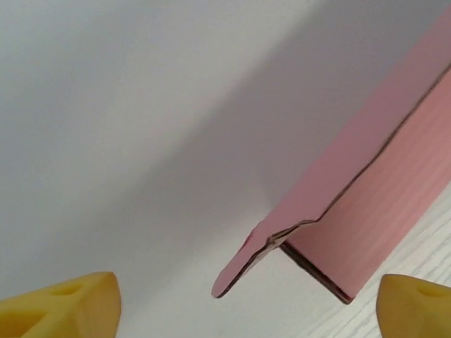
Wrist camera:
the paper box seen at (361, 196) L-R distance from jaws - 4 cm right.
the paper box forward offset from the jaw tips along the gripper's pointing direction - 5 cm.
